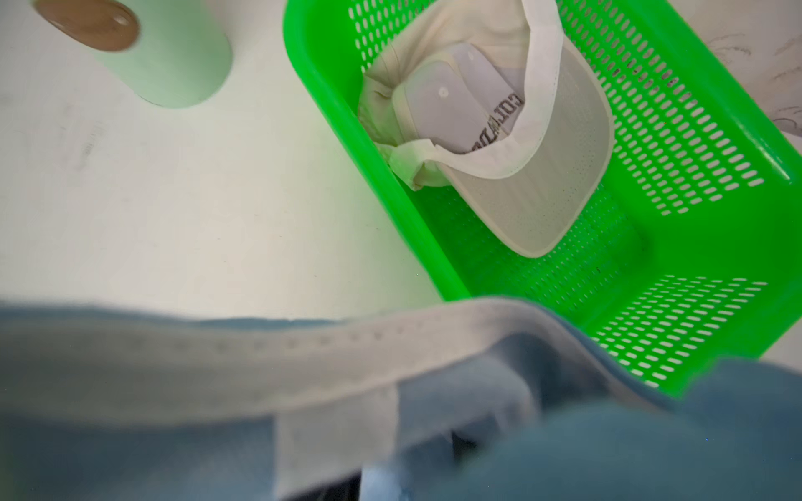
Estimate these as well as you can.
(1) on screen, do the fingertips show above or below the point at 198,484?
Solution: above
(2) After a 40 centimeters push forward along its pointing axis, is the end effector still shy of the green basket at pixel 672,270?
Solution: no
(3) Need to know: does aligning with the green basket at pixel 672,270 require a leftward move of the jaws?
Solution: no
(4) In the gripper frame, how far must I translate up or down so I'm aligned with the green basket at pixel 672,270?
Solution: 4.5 centimeters down
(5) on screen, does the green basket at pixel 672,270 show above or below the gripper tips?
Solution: above
